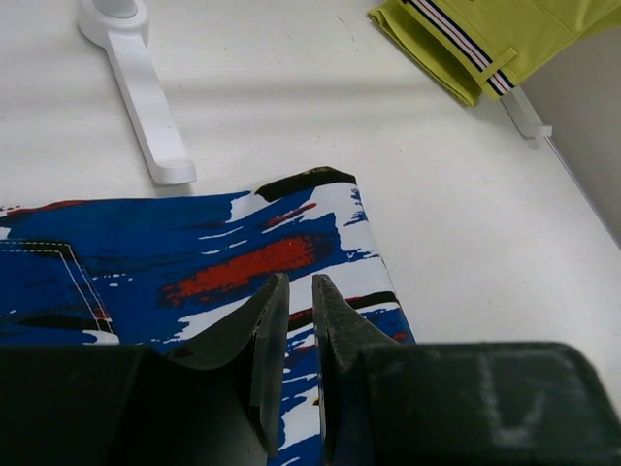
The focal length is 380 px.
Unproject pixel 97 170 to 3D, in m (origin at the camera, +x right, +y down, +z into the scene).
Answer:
(-0.172, -0.054, 0.300)

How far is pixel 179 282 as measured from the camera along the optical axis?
0.264 metres

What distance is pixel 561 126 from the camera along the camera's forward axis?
1.968 ft

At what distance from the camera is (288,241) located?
0.941ft

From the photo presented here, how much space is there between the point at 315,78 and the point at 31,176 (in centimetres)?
29.9

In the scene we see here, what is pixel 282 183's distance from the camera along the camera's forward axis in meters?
0.308

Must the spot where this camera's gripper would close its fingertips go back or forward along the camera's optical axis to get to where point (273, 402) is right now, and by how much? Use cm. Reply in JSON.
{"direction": "back", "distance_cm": 3.9}

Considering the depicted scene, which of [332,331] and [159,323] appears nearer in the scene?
[332,331]

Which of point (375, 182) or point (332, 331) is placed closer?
point (332, 331)

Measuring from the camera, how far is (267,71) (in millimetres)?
414

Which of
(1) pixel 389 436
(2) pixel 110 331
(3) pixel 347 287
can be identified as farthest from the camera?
(3) pixel 347 287

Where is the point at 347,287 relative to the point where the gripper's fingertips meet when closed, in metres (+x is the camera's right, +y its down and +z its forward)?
(0.032, 0.021, 0.136)

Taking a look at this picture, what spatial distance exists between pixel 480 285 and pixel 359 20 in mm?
386

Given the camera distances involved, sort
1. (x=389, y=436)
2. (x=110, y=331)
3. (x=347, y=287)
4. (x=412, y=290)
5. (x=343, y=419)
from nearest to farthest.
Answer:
1. (x=389, y=436)
2. (x=343, y=419)
3. (x=110, y=331)
4. (x=347, y=287)
5. (x=412, y=290)

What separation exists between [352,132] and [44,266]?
31.5 cm

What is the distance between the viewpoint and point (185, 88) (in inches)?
14.34

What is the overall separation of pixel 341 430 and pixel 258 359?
2.8 centimetres

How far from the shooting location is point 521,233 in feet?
1.510

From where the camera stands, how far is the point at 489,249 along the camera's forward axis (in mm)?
428

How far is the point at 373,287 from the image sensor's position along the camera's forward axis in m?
0.292

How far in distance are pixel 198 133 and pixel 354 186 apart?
152mm

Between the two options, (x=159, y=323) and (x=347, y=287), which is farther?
(x=347, y=287)

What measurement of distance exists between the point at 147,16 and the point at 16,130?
0.509ft

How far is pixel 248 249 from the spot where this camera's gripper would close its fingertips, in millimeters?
144

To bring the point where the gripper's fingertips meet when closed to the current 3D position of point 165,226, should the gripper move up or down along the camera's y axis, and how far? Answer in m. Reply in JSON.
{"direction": "up", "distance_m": 0.025}

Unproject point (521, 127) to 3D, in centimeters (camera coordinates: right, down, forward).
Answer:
(30.3, -16.1, 54.7)

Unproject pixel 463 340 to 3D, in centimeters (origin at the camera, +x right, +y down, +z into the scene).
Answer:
(14.5, 9.8, 36.4)
